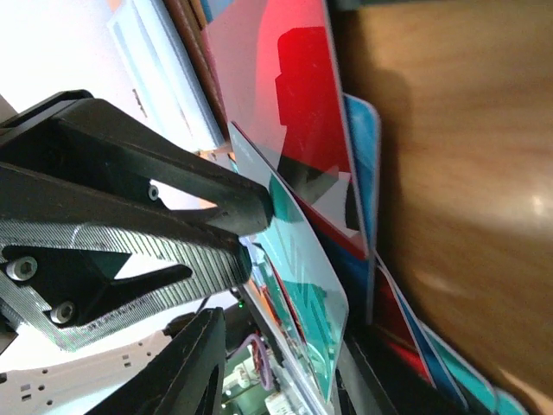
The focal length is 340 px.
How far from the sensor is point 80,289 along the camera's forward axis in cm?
11.4

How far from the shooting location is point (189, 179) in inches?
4.31

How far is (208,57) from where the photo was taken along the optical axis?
0.398ft

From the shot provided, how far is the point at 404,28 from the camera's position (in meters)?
0.043

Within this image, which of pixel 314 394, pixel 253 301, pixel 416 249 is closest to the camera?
pixel 416 249

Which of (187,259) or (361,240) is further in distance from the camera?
(187,259)

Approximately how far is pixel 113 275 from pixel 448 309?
4.68 inches

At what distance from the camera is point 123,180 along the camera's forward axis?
0.128 metres

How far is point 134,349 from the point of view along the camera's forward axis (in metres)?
0.442

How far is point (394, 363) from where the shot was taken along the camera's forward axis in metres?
0.063

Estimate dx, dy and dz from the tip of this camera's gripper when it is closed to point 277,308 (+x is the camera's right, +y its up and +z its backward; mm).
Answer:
(2, -49, -178)

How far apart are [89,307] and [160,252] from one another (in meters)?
0.047

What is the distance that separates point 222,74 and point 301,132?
0.049m

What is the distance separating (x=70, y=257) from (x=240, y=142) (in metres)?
0.068

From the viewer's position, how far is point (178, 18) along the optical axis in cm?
12.9

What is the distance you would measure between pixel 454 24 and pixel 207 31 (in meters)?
0.090

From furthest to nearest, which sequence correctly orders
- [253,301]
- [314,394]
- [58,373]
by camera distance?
[253,301] > [58,373] > [314,394]

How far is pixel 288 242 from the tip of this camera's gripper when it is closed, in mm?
29

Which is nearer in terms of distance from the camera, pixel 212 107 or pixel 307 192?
pixel 307 192

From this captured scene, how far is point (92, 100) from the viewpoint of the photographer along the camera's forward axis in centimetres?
12.1

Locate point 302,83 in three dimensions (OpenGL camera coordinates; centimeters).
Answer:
(0.6, 2.4, -6.6)

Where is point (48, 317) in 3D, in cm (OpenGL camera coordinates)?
(-7.2, -3.6, -10.7)

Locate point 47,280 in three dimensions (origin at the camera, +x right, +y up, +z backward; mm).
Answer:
(-70, -23, -104)

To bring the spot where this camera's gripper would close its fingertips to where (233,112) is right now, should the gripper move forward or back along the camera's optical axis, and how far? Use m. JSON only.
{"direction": "forward", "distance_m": 0.020}

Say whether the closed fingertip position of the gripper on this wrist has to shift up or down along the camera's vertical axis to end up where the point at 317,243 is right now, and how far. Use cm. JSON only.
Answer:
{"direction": "up", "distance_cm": 2.4}

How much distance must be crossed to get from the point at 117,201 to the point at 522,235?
87 millimetres

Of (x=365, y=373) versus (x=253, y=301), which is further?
(x=253, y=301)
